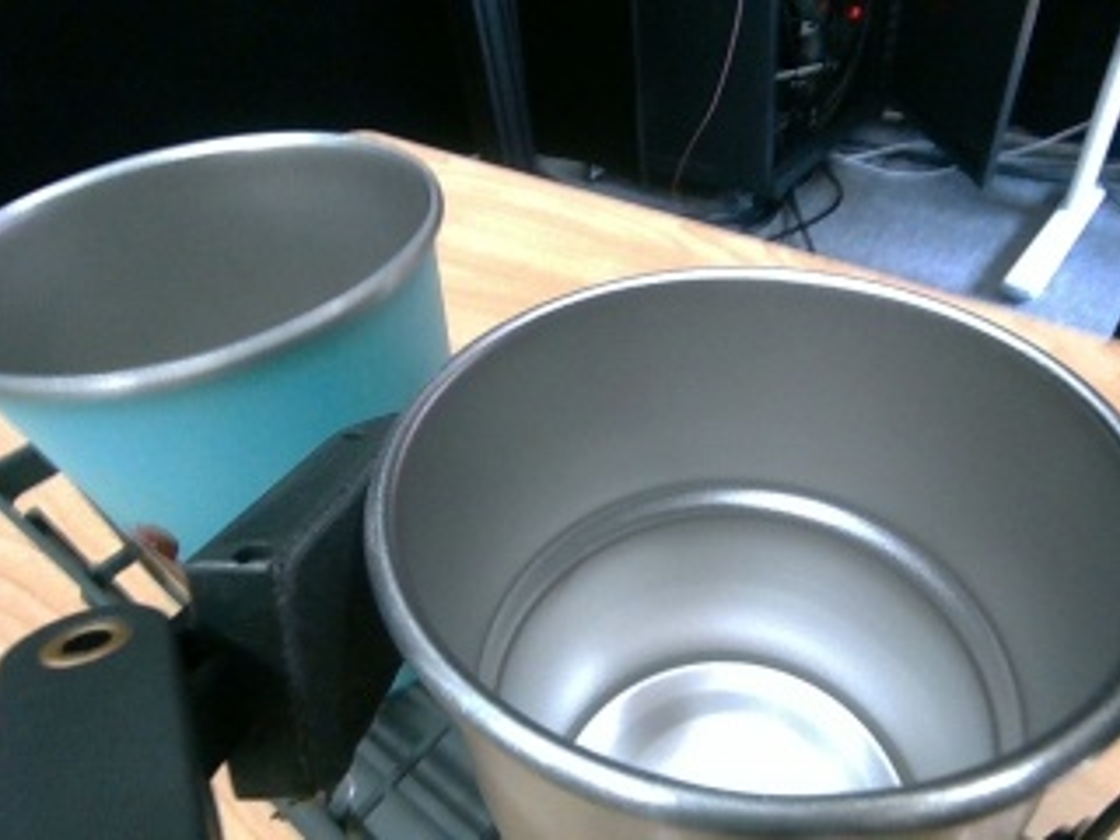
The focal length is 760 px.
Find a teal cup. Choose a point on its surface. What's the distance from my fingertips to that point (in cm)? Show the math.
Where the fingertips would meet: at (717, 463), depth ≈ 11.2 cm
Teal cup: at (187, 313), depth ≈ 17.0 cm
Forward = object depth - fingertip depth = 17.0 - 11.2 = 5.8 cm
Right of the fingertips ≈ -11.5 cm
Down from the fingertips ≈ -3.0 cm
Total distance = √(forward² + right² + down²) = √(5.8² + (-11.5)² + (-3.0)²) = 13.2 cm
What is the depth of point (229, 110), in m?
1.147
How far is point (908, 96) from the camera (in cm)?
184.5
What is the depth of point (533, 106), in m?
1.677
